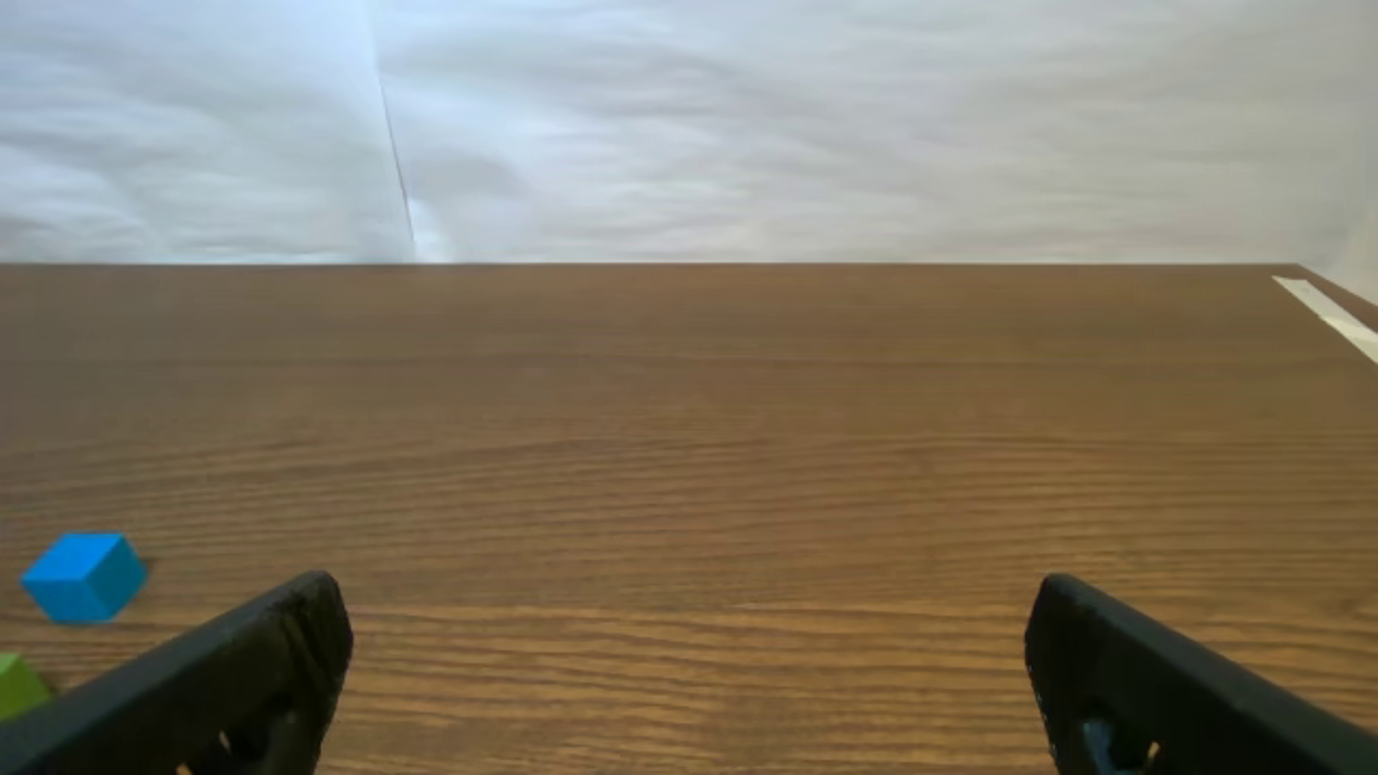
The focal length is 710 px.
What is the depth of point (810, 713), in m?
0.269
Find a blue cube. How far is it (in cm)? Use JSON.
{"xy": [87, 575], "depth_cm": 29.4}
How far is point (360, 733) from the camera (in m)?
0.260
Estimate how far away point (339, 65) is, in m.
0.542
